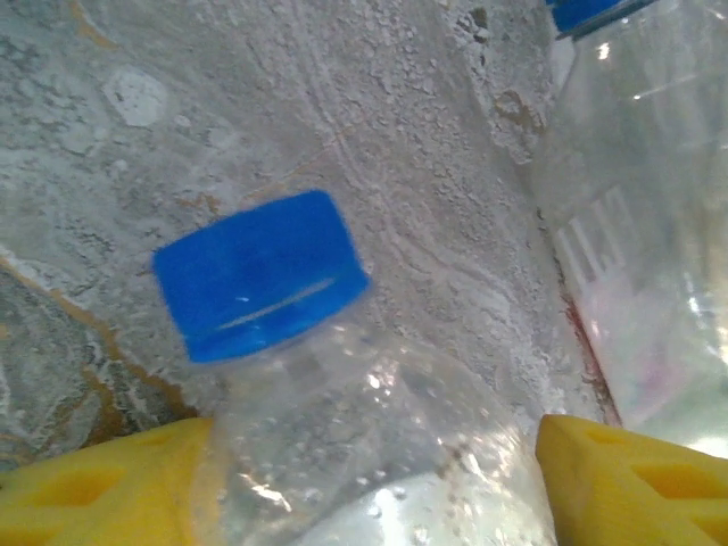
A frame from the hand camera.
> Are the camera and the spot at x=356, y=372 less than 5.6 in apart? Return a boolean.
True
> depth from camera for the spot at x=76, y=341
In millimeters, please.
82 mm.
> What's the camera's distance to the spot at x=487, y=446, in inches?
4.6 in.
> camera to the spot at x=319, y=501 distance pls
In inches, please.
4.1 in.
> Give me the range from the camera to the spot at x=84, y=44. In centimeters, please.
8.0 cm.
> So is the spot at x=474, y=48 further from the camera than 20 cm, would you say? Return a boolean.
False
